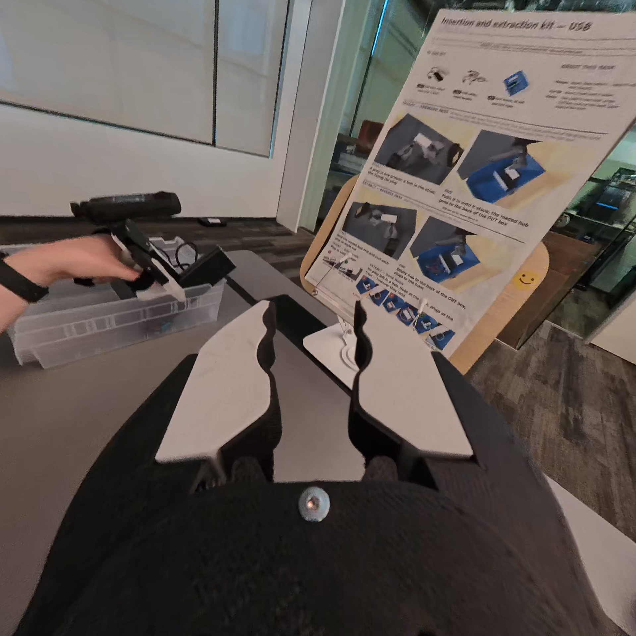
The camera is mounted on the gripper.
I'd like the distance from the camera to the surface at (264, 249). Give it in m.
~2.819 metres
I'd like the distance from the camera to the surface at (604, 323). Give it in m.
~2.830 metres
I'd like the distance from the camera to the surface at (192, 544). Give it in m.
~0.045 metres
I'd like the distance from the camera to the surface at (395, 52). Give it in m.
~3.709 metres
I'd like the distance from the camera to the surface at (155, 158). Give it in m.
~2.404 metres
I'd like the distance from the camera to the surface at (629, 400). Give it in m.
~2.181 metres
